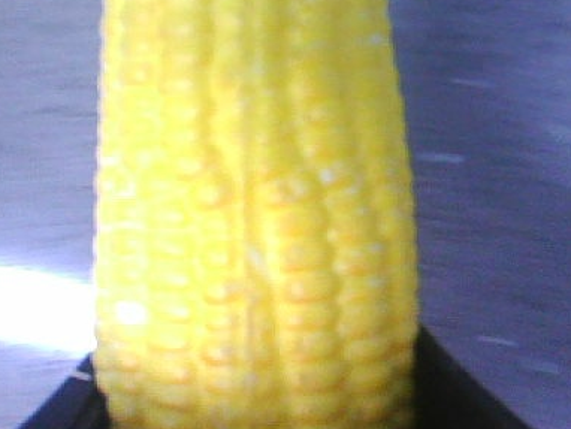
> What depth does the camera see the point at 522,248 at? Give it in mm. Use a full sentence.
The camera is separated from the point at 522,248 by 224 mm.
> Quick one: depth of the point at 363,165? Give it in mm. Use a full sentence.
In this image, the depth of the point at 363,165 is roughly 94 mm.
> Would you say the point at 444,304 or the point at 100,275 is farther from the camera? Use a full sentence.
As for the point at 444,304 and the point at 100,275, the farther away is the point at 444,304.
